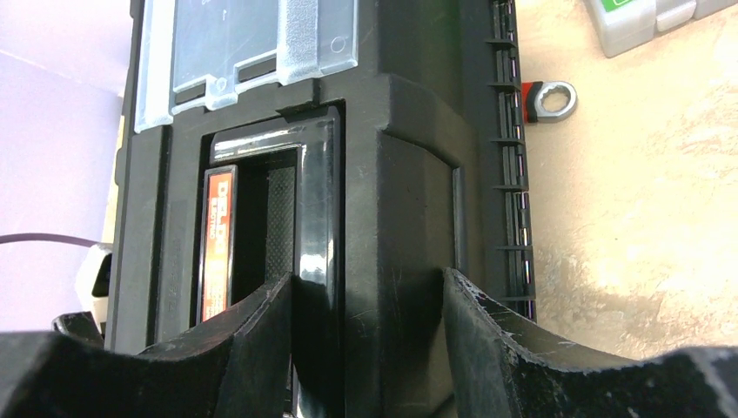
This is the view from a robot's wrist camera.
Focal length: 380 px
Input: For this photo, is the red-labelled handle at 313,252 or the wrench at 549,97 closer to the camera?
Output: The red-labelled handle
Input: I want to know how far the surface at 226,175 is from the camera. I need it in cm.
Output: 15.5 centimetres
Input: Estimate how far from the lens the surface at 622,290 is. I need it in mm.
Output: 251 millimetres
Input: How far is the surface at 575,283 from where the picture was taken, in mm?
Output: 268 millimetres
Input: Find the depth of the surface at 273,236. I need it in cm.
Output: 15.6 centimetres
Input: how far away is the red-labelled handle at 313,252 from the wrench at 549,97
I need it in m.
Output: 0.251 metres
